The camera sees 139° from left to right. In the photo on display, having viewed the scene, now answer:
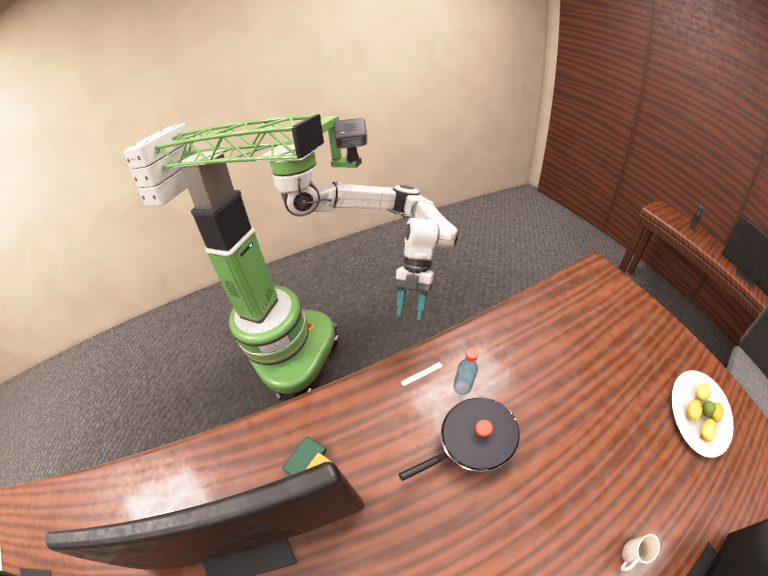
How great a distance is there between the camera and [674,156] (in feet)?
5.62

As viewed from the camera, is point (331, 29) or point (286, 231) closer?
point (331, 29)

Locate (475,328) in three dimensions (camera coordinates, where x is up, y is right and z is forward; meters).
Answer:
(-0.138, 0.312, 1.046)

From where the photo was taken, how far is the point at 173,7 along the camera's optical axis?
3.535 ft

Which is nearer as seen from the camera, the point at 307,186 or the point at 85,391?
the point at 307,186

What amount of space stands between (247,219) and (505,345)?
1.11m

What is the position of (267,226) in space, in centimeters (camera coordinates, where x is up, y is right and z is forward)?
(49.8, -94.4, 241.8)

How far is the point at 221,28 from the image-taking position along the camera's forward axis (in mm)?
1336

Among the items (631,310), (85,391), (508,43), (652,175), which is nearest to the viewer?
(631,310)

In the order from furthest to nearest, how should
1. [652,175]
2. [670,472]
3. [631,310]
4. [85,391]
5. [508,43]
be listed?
[508,43]
[652,175]
[85,391]
[631,310]
[670,472]

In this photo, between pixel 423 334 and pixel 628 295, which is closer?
pixel 628 295

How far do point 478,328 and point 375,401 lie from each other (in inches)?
16.98

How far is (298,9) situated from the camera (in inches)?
57.85

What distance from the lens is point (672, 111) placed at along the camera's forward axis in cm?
154.1

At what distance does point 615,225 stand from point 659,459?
275.3cm

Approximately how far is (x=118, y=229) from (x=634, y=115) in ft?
14.31

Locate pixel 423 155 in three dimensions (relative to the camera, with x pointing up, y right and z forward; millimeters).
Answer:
(1199, 358, 2684)

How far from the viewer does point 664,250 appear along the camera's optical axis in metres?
2.13

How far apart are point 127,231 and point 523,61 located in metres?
3.88

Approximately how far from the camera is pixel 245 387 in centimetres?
174.4

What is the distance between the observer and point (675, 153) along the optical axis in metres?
1.69

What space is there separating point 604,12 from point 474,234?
2.60 meters

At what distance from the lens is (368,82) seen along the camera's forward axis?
80.41 inches
